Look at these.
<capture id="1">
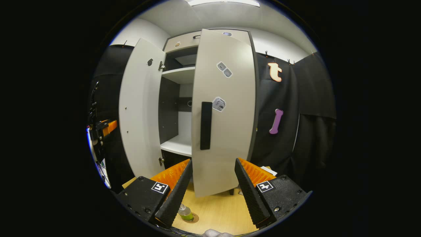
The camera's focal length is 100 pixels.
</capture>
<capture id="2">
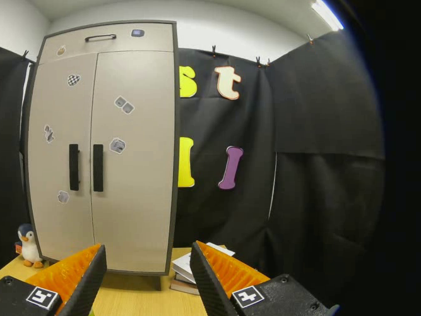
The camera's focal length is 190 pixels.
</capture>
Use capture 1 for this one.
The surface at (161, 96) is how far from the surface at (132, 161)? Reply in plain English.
From the surface at (132, 161) to the surface at (161, 96) it is 423 mm.
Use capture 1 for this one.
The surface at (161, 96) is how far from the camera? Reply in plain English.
The distance between the camera and the surface at (161, 96) comes out to 489 mm.
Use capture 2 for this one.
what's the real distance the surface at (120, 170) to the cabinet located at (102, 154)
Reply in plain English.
The distance separating the surface at (120, 170) and the cabinet located at (102, 154) is roughly 72 mm.
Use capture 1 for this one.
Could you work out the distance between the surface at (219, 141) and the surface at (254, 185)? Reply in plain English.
The estimated distance from the surface at (254, 185) to the surface at (219, 141) is 257 mm.
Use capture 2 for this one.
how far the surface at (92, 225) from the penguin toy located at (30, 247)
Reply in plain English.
The segment joining the surface at (92, 225) and the penguin toy located at (30, 247) has a length of 492 mm.
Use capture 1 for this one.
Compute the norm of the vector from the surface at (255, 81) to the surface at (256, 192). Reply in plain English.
The vector from the surface at (255, 81) to the surface at (256, 192) has a length of 421 mm.
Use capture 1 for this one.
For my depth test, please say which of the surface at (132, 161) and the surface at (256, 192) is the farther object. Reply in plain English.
Between the surface at (132, 161) and the surface at (256, 192), the one lying at greater depth is the surface at (132, 161).
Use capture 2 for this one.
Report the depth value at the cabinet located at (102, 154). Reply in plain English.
The distance between the lens and the cabinet located at (102, 154) is 457 mm.
